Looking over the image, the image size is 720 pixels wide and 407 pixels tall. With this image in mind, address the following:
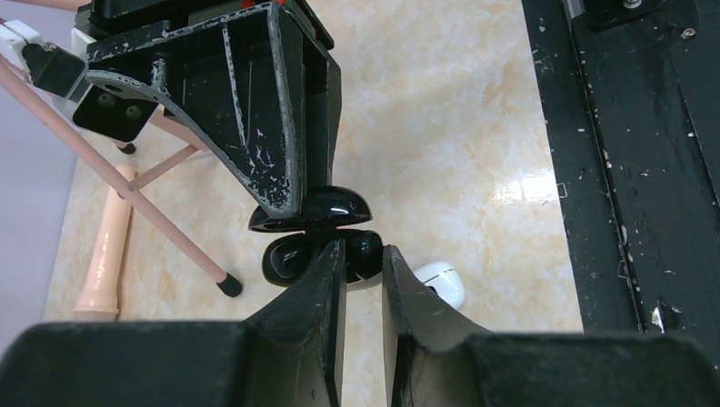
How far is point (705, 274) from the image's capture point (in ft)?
0.898

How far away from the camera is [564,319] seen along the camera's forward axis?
11.98 inches

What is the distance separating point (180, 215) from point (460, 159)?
0.366m

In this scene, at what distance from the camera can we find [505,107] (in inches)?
14.67

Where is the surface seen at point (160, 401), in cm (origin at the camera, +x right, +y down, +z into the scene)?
(-1.6, 1.5, 3.0)

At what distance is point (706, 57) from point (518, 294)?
0.241m

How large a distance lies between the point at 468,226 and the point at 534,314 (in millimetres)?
91

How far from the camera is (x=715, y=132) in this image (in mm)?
292

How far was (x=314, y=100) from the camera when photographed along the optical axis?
18.5cm

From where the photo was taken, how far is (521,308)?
31.9 centimetres

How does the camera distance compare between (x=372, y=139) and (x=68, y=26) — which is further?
(x=68, y=26)

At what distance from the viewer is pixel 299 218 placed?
0.498 feet

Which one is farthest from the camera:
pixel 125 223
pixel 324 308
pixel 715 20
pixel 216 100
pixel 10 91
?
pixel 125 223

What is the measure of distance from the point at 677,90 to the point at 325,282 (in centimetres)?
35.6

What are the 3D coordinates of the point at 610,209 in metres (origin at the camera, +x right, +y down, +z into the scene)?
(0.204, 0.005, 0.316)

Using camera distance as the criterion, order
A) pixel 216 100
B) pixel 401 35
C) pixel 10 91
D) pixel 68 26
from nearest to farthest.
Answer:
1. pixel 216 100
2. pixel 10 91
3. pixel 401 35
4. pixel 68 26

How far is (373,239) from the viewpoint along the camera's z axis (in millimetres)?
155

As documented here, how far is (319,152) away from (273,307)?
0.333 feet

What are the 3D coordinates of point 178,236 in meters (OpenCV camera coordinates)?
(-0.178, 0.033, 0.385)

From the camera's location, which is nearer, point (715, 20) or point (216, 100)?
point (216, 100)

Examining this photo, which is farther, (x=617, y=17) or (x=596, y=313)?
(x=617, y=17)

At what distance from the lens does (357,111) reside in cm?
44.3

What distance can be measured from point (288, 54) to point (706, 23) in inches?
14.26
